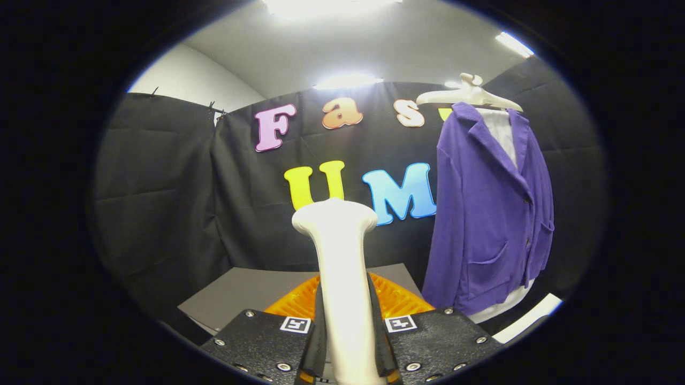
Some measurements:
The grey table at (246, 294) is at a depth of three hundred six millimetres.
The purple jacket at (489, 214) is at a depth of two hundred seventy-one millimetres.
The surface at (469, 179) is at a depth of two hundred eighty-one millimetres.
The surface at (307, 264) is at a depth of eight hundred forty-eight millimetres.
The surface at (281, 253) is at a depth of eight hundred forty millimetres.
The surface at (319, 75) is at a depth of one thousand nine hundred sixty-five millimetres.
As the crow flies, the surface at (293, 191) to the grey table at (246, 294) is six hundred fifty-three millimetres.
